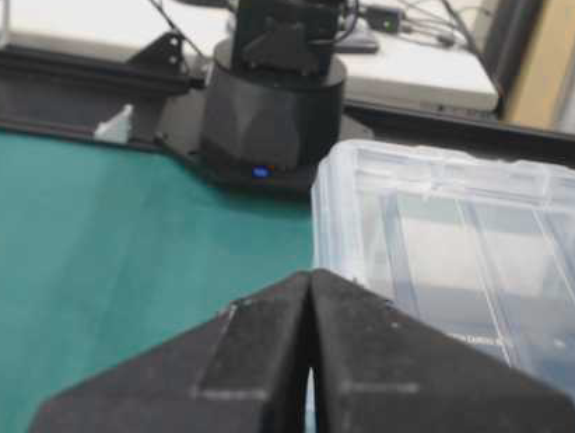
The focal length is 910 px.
Taking point (260, 81) as the reference, how far behind it is point (452, 135) in depth (centimetres)? Number only. 17.6
Taking point (319, 7) as the reference, how far behind it is point (434, 13) in depth (centimetres)? Number only. 67.6
Taking point (168, 290) as the reference, how far behind it is point (474, 101) in depth (centimetres)? Number only. 47.6
Give the depth of point (386, 259) relative to the camera. Answer in centimetres. Number only. 50.8
